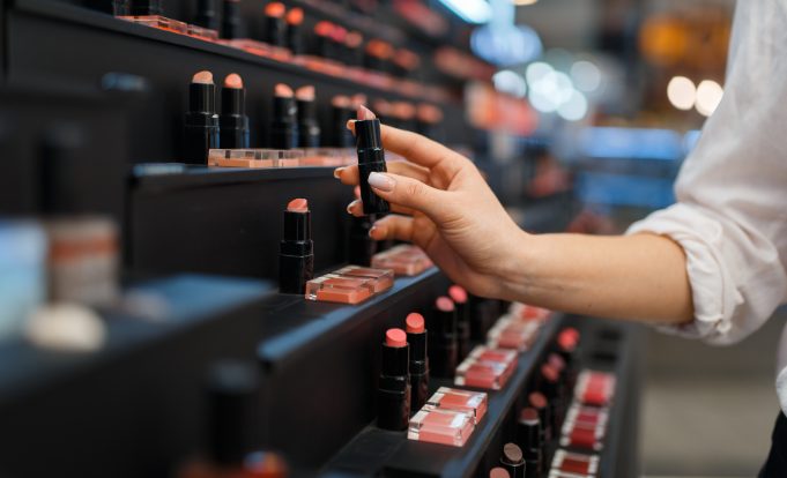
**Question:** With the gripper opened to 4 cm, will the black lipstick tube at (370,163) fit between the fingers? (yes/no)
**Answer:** yes

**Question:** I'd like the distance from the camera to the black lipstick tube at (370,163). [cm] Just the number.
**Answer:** 80.6

